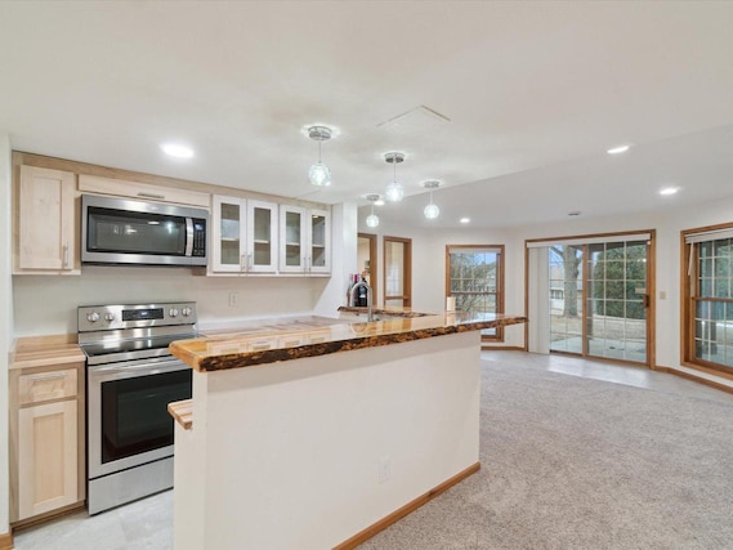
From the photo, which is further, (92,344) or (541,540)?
(92,344)

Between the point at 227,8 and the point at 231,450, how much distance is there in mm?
1483

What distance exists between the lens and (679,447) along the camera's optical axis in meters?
2.90

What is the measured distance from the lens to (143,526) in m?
2.23

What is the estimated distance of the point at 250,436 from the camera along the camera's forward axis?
1474mm

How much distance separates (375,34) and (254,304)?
9.76 ft

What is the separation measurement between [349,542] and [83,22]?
231 centimetres

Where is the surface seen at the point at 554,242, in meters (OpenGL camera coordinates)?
(3.30, 0.56, -6.44)

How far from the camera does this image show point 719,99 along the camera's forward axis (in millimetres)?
1575

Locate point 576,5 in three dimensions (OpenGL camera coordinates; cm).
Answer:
(62, 79, -108)

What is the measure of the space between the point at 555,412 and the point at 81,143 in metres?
4.42

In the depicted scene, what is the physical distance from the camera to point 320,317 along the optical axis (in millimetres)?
4073

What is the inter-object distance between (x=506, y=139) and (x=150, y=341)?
2813mm

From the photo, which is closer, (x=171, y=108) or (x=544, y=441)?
(x=171, y=108)

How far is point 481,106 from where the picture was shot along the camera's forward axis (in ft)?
5.60

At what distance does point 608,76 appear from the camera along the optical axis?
144 centimetres

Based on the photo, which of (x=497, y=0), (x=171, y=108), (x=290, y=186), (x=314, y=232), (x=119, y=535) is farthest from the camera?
(x=314, y=232)

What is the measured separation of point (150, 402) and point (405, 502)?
175cm

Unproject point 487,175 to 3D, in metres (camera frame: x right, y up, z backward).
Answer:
(0.93, 0.76, -2.83)

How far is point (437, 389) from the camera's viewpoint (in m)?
2.23

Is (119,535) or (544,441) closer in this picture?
(119,535)

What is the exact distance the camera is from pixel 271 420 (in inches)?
60.2

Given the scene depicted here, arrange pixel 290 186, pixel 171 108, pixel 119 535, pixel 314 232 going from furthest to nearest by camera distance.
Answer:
pixel 314 232 > pixel 290 186 > pixel 119 535 > pixel 171 108
